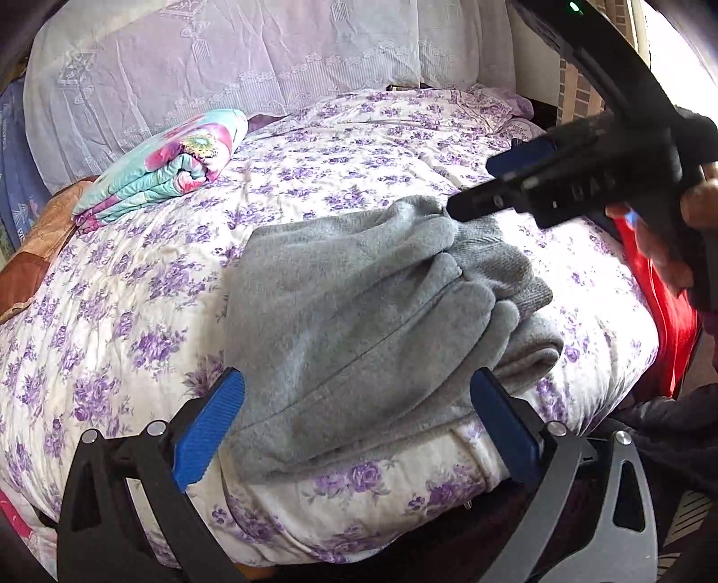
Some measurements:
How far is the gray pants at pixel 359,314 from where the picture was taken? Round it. 16 centimetres
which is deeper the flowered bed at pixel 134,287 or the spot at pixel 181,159 the spot at pixel 181,159
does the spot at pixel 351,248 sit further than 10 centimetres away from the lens yes
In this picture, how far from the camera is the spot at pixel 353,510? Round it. 13 centimetres
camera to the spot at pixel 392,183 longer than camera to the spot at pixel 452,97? no
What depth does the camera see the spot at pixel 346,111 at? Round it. 68 centimetres
